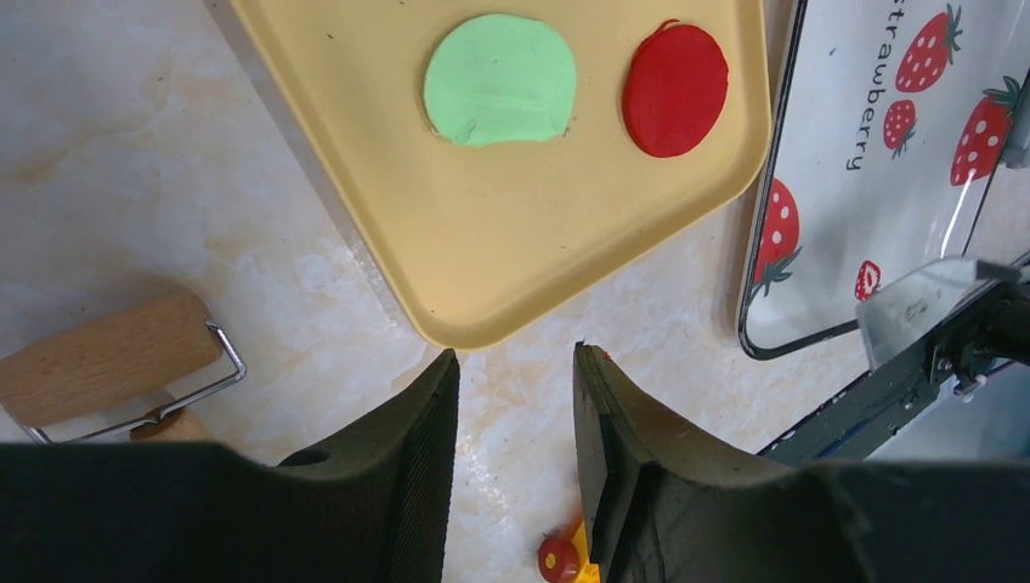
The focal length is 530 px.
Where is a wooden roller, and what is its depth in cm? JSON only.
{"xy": [108, 361], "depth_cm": 17.1}
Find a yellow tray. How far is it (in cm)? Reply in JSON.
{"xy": [498, 225], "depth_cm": 24.9}
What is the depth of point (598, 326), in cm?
30.5
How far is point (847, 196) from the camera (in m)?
0.36
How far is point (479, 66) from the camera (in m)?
0.21
